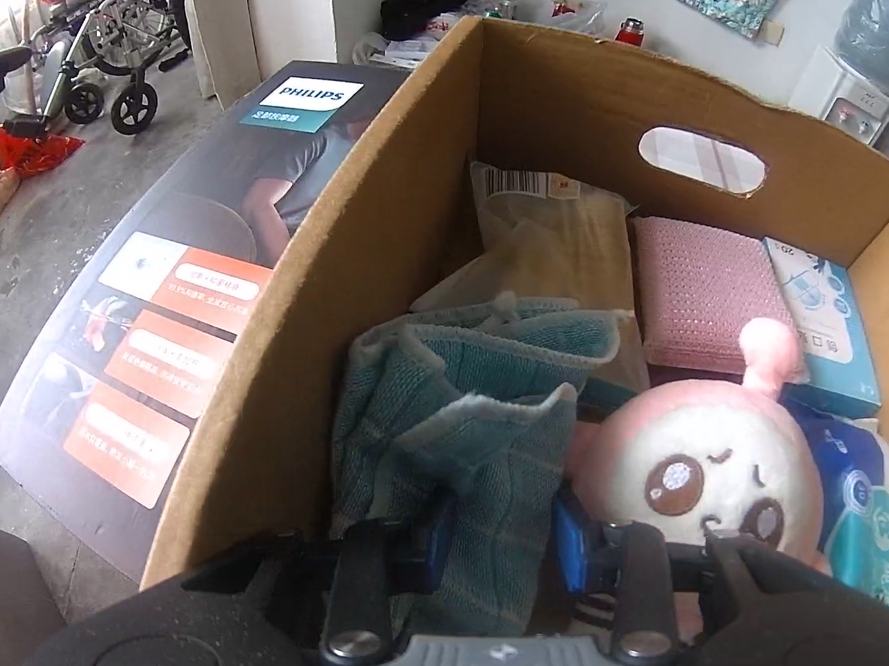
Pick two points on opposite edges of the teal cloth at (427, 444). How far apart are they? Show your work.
True span: about 6.8 cm
Endpoints: (336, 414), (557, 487)
Apparent span = sqrt((557 - 336)^2 + (487 - 414)^2) = 233 px
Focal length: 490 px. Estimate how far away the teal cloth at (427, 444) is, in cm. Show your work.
Distance = focal length * true span / apparent span = 490 * 6.8 / 233 = 14.3 cm
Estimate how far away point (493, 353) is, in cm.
15.1
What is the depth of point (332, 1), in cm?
93.0
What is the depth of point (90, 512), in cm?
21.7
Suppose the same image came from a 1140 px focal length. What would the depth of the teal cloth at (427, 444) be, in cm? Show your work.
Distance = focal length * true span / apparent span = 1140 * 6.8 / 233 = 33.3 cm
